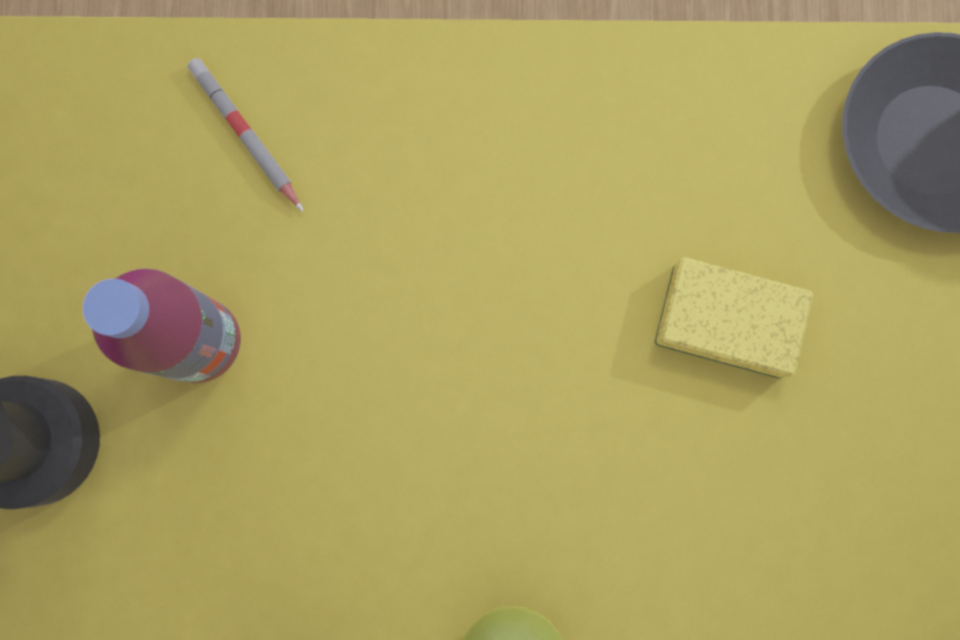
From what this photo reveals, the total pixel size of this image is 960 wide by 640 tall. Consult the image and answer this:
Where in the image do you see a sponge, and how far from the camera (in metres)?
(734, 318), 0.578 metres

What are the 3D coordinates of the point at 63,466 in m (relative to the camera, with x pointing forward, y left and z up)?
(0.558, 0.264, -0.093)

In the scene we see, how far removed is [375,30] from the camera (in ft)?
2.091

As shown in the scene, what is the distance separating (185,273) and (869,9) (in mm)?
1156

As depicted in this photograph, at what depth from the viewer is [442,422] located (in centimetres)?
59.6

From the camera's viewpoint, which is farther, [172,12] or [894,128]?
[172,12]

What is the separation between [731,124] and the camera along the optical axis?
62.6 cm

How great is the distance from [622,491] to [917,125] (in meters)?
0.332

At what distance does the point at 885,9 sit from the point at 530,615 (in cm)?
117.8

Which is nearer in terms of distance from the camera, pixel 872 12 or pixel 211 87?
pixel 211 87

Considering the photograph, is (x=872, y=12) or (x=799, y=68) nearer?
(x=799, y=68)

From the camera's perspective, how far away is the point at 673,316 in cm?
57.9

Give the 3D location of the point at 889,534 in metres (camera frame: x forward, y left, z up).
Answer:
(0.584, -0.272, -0.143)

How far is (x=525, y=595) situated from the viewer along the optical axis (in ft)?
1.900

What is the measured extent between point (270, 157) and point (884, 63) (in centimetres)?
43.3

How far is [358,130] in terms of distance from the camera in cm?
62.6

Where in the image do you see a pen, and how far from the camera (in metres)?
(243, 130), 0.615 metres

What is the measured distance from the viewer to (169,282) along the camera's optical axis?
503 millimetres

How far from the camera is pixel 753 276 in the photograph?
58.4 centimetres
